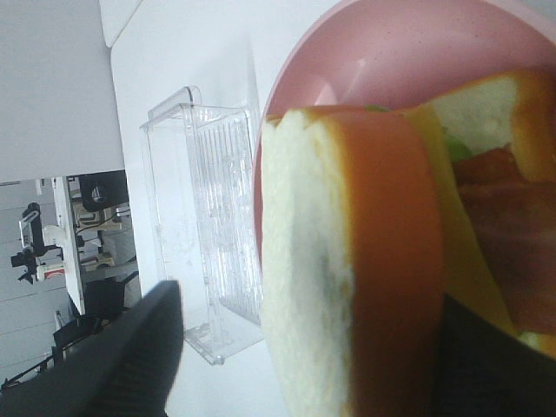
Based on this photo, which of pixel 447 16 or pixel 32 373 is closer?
pixel 447 16

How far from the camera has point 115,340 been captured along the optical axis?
0.282 feet

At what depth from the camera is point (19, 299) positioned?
4.553m

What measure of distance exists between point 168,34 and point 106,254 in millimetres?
4836

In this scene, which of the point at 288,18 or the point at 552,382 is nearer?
the point at 552,382

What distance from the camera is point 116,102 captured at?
28.32 inches

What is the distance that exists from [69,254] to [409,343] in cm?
246.2

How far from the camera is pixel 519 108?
124 millimetres

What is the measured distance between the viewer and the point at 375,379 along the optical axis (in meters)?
0.094

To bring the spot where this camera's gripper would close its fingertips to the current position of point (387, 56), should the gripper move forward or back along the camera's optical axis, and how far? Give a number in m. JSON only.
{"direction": "forward", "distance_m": 0.059}

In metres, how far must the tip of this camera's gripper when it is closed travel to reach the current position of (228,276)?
0.269

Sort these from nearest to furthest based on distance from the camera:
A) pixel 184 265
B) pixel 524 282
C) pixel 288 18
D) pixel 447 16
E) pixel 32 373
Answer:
pixel 524 282 → pixel 447 16 → pixel 288 18 → pixel 184 265 → pixel 32 373

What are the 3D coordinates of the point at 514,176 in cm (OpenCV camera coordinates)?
(6.2, -0.4, 11.6)

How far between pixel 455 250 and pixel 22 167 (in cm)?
69.2

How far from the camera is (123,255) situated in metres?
4.424

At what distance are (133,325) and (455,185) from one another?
96 millimetres

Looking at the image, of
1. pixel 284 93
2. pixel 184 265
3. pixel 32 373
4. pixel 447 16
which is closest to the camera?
pixel 447 16

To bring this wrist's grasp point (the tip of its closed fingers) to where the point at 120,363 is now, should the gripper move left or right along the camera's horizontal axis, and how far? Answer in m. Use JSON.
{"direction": "left", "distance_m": 0.028}

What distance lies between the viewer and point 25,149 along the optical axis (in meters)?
0.665

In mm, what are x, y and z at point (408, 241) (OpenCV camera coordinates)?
(27, 10, 92)

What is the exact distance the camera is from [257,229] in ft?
0.843

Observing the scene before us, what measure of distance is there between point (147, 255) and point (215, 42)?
41.5 centimetres

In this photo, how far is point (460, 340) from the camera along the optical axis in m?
0.082

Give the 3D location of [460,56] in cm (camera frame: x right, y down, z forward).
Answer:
(6.3, -4.7, 15.2)

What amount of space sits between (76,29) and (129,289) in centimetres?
282.7

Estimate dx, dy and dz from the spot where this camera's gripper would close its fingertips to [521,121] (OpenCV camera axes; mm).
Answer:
(68, -51, 3)

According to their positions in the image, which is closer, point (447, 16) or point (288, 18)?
point (447, 16)
